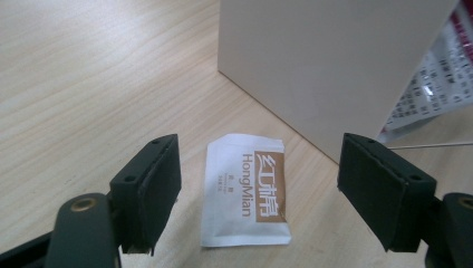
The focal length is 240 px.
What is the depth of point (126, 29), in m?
0.207
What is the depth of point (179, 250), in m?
0.128
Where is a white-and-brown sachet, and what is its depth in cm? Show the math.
Pixel: (245, 190)
Endpoints: (241, 134), (246, 245)
Size in pixels = √((246 - 241)² + (245 - 134)²) = 111 px
True size ≈ 6.8 cm
Distance = focal length · true size / size in pixels = 240 · 6.8 / 111 = 14.7 cm
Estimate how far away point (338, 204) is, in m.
0.150
